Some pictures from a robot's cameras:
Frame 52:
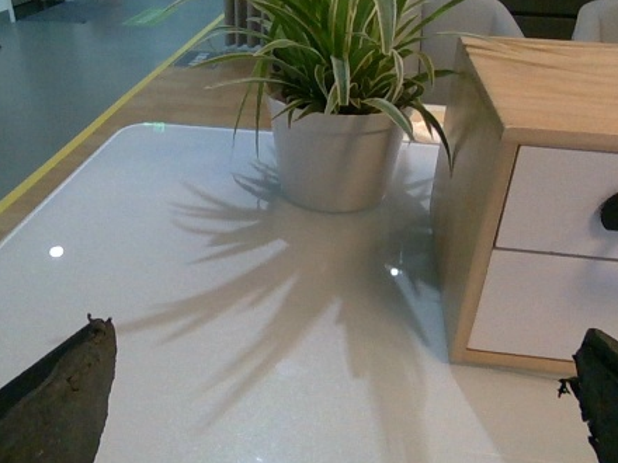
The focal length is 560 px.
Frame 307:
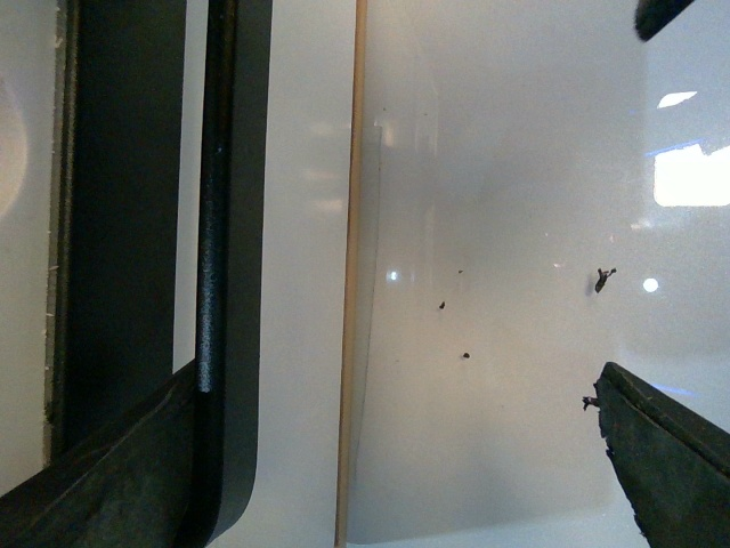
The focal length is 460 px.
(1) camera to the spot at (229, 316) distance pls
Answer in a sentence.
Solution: I'd say 3.3 inches.
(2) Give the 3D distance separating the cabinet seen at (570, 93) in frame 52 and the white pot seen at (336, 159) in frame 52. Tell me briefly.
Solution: Roughly 10.3 inches.
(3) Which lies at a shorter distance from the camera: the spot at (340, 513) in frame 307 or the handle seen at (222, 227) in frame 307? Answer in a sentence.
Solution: The handle seen at (222, 227) in frame 307 is the nearer one.
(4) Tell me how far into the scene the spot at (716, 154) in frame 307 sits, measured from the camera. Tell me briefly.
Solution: Approximately 7.9 inches.
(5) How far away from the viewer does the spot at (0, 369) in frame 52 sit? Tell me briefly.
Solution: 17.7 inches or so.
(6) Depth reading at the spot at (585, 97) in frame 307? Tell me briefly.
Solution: 8.6 inches from the camera.
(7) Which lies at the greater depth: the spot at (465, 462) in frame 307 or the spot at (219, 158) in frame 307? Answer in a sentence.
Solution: The spot at (465, 462) in frame 307 is further.
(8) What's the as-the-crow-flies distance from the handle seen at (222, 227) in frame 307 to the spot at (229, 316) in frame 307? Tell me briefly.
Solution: About 0.6 inches.
